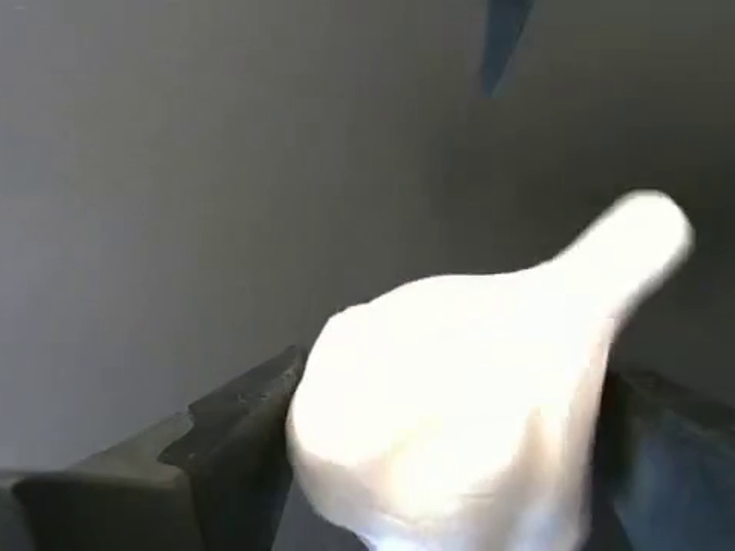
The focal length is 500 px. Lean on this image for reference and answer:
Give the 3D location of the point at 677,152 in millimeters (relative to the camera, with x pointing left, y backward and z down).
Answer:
(-82, -126, -33)

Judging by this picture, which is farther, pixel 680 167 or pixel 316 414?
pixel 680 167

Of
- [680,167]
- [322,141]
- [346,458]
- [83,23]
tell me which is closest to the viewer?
[346,458]

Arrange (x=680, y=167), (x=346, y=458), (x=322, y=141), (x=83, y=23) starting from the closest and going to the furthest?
(x=346, y=458)
(x=680, y=167)
(x=322, y=141)
(x=83, y=23)

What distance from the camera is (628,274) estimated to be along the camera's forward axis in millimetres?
80

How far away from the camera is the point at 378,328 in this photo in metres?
0.08

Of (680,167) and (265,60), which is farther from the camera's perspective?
(265,60)

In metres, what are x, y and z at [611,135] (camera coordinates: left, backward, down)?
(-0.067, -0.131, -0.038)

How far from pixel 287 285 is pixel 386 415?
0.243 feet

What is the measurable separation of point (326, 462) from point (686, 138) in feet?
0.41

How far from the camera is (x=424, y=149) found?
0.14 metres

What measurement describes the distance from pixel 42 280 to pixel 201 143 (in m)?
0.06

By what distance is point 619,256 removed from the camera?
0.266 ft

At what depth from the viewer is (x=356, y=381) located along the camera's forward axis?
7.5 centimetres

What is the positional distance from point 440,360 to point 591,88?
103mm

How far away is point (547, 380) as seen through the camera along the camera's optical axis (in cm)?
7.2

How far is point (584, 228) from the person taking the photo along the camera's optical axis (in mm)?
126

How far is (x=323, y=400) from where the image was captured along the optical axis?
7.4cm

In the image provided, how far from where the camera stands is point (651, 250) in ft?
0.26

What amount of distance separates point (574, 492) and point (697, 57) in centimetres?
12.6

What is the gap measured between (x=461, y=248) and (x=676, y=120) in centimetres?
6.8

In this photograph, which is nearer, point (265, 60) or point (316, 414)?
point (316, 414)

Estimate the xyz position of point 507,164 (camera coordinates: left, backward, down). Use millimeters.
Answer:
(-39, -135, -31)
